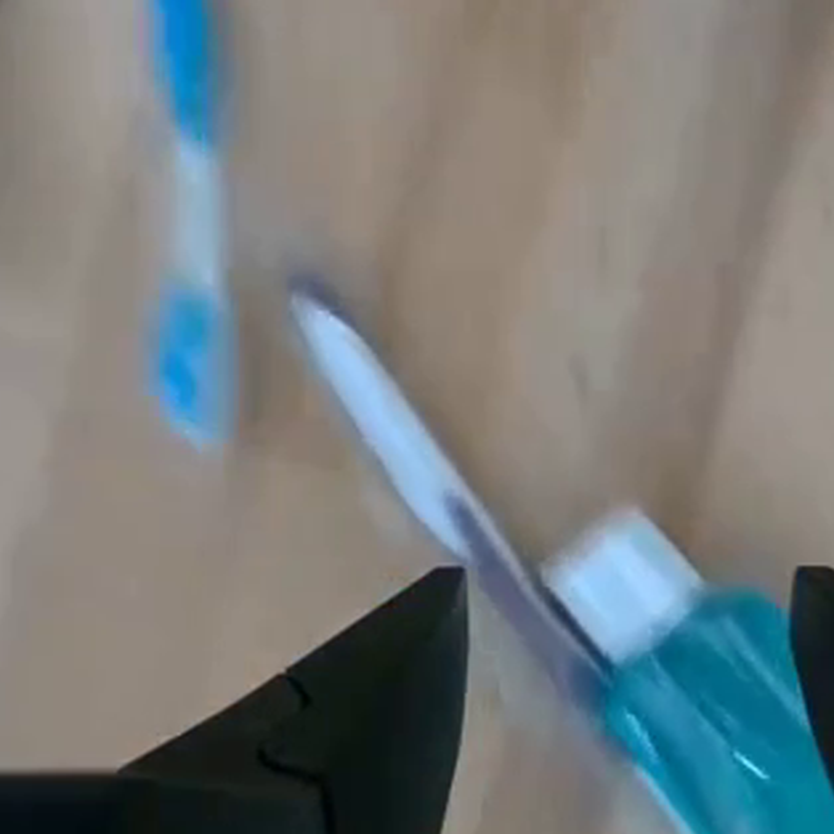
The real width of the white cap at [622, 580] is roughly 2.2 cm.
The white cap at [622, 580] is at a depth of 15.0 cm.
